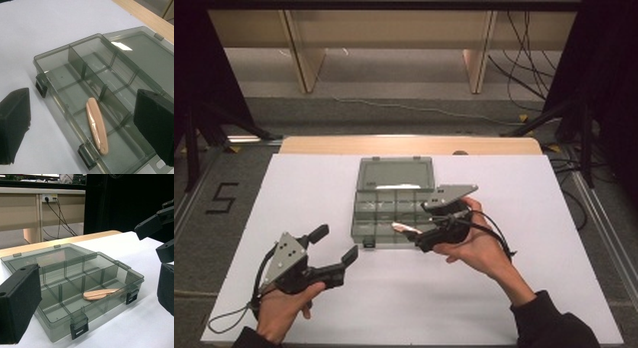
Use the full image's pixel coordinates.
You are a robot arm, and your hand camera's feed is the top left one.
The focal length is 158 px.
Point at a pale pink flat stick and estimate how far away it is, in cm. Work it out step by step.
Pixel: (96, 125)
Endpoints: (90, 98), (104, 154)
Size in pixels = sqrt((104 - 90)**2 + (154 - 98)**2) = 58 px
Real size ~ 7.9 cm
Distance = focal length * real size / size in pixels = 158 * 7.9 / 58 = 21.5 cm
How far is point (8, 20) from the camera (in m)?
0.365
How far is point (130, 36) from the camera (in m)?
0.332
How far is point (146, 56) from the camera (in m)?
0.306
